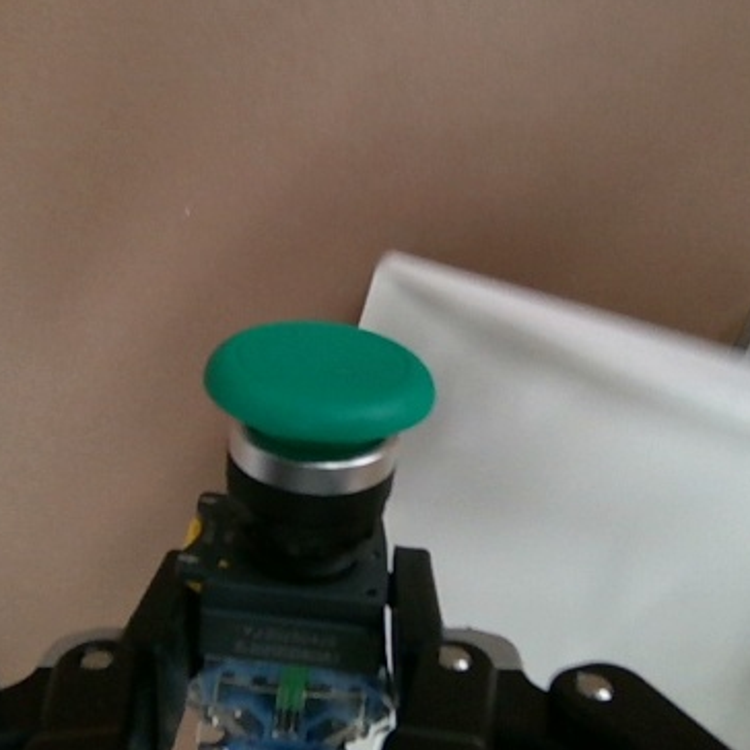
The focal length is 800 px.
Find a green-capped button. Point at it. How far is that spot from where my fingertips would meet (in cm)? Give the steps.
Where the fingertips would meet: pixel (300, 598), depth ~ 16.4 cm
Green-capped button: pixel (318, 388), depth ~ 13.4 cm
Ahead = object depth - fingertip depth = 13.4 - 16.4 = -3.0 cm
Right of the fingertips ~ 0.5 cm
Down from the fingertips ~ -4.6 cm
Straight-line distance = sqrt(ahead**2 + right**2 + down**2) = sqrt((-3.0)**2 + 0.5**2 + (-4.6)**2) = 5.5 cm
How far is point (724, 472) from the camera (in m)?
0.284
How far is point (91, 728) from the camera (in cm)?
9.9
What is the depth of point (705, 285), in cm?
31.6
